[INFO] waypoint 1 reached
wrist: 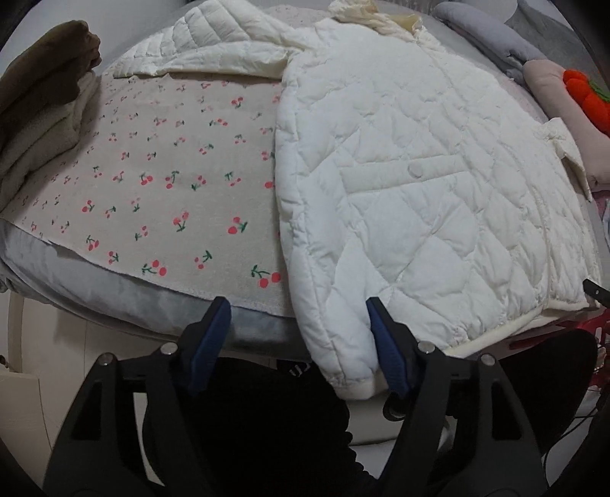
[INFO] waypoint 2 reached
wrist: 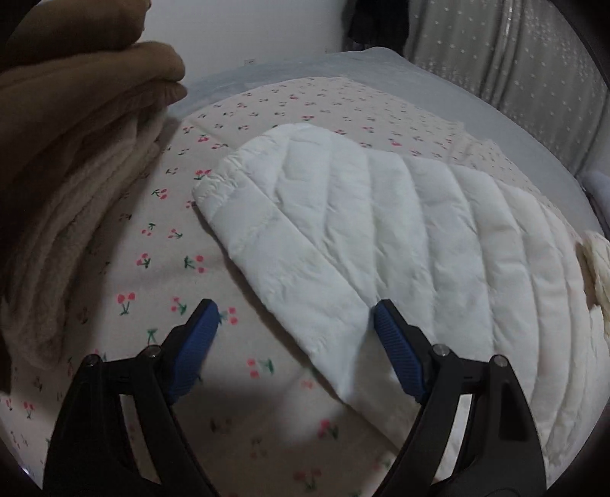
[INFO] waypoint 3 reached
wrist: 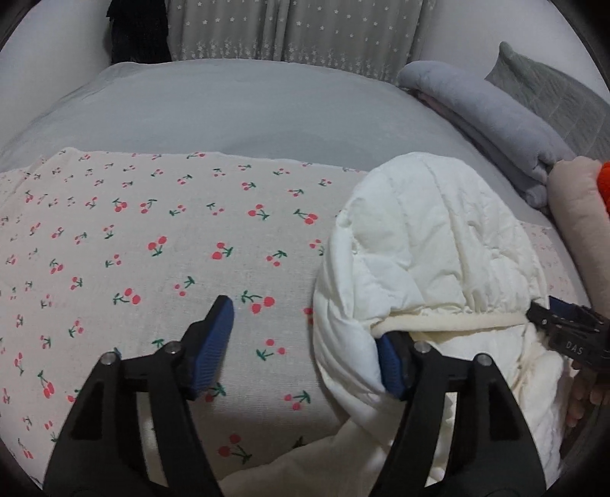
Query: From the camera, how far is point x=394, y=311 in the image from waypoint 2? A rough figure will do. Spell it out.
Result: Nine centimetres
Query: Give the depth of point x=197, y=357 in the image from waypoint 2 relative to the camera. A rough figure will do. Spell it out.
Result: Eight centimetres
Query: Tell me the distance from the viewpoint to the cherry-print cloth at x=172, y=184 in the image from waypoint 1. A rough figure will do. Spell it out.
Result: Fifteen centimetres
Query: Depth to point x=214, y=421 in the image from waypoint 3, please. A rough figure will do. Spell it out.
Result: Eight centimetres
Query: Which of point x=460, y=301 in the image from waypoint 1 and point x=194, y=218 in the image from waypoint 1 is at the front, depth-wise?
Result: Point x=460, y=301 in the image from waypoint 1
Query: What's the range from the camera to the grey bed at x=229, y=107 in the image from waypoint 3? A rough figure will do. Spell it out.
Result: Thirty centimetres
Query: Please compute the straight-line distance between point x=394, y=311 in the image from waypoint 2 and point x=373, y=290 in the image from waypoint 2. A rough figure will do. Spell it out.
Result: Two centimetres
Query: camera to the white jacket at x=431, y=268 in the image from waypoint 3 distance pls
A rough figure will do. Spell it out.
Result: Ten centimetres
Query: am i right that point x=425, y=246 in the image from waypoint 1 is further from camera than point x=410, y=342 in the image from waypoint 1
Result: Yes
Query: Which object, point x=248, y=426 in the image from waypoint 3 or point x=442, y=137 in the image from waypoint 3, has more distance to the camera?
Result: Point x=442, y=137 in the image from waypoint 3
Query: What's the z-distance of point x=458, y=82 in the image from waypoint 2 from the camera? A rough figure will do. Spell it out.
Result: One hundred sixteen centimetres
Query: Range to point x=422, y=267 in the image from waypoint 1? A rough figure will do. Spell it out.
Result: Thirteen centimetres
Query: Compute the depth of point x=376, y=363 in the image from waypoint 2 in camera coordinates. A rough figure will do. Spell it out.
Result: Nine centimetres
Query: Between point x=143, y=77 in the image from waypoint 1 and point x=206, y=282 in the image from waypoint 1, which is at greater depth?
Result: Point x=143, y=77 in the image from waypoint 1
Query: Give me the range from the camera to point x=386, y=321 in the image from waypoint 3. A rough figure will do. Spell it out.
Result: Nine centimetres
